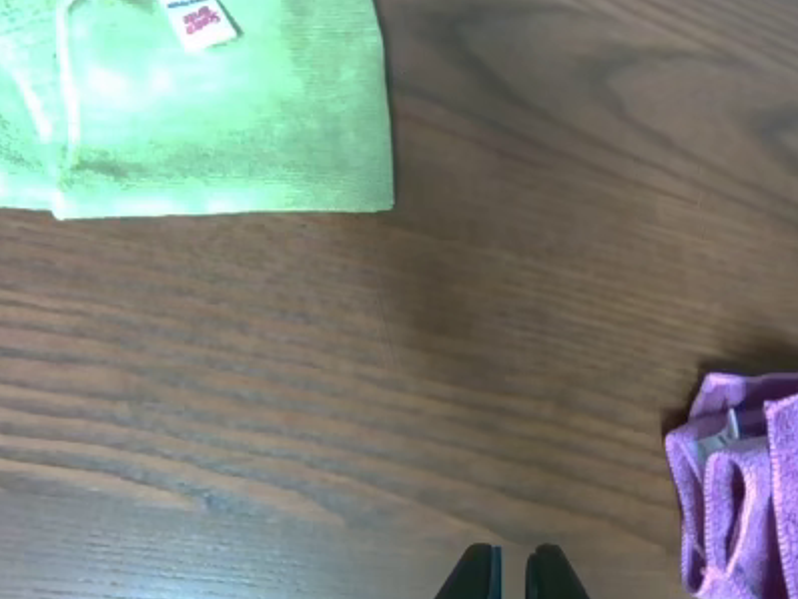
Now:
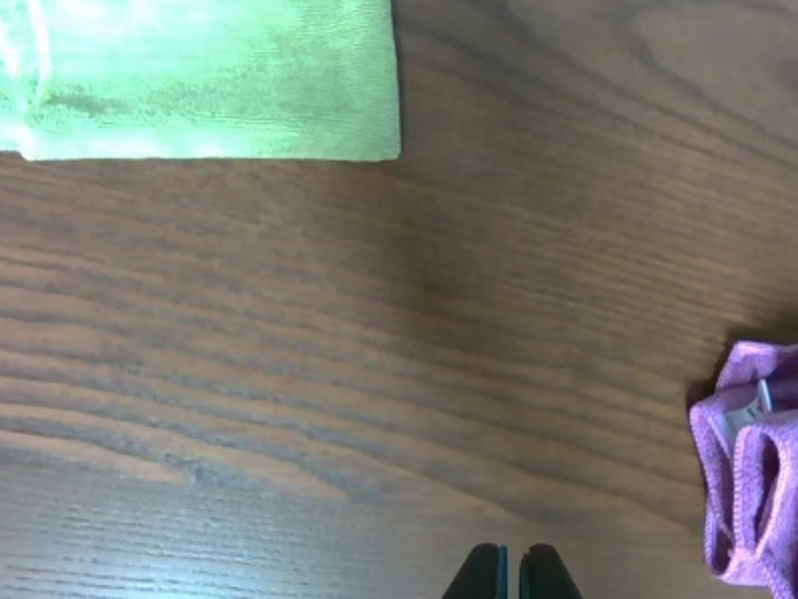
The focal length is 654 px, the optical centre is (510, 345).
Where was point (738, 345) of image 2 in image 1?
[709, 377]
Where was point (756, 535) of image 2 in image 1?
[727, 555]
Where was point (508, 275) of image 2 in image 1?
[494, 314]
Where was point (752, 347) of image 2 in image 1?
[722, 378]
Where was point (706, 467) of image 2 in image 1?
[681, 491]
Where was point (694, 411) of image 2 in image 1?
[669, 439]
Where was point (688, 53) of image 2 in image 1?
[660, 106]
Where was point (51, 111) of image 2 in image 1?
[80, 176]
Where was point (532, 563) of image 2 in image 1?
on the gripper
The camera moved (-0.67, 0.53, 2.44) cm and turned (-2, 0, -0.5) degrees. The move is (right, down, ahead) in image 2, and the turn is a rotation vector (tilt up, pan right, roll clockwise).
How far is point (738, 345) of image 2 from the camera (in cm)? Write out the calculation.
Match in image 1: (709, 377)
Lens distortion: small
Corrected for the turn = (709, 377) rotated by (2, 0, 0.5) degrees = (709, 356)
Parallax in x = 709 - 738 = -29 px
Pixels from centre = 709 - 510 = 199 px
Depth = (focal length × move right - pixels from centre × move ahead) / parallax = (654 × (-0.67) - 199 × 2.44) / (-29) = (-438.18 - 485.56) / (-29) = -923.74 / (-29) = 31.9 cm
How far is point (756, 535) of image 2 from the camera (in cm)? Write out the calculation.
Match in image 1: (727, 555)
Lens distortion: small
Corrected for the turn = (727, 555) rotated by (2, 0, 0.5) degrees = (723, 532)
Parallax in x = 723 - 756 = -33 px
Pixels from centre = 723 - 510 = 213 px
Depth = (focal length × move right - pixels from centre × move ahead) / parallax = (654 × (-0.67) - 213 × 2.44) / (-33) = (-438.18 - 519.72) / (-33) = -957.9 / (-33) = 29.0 cm
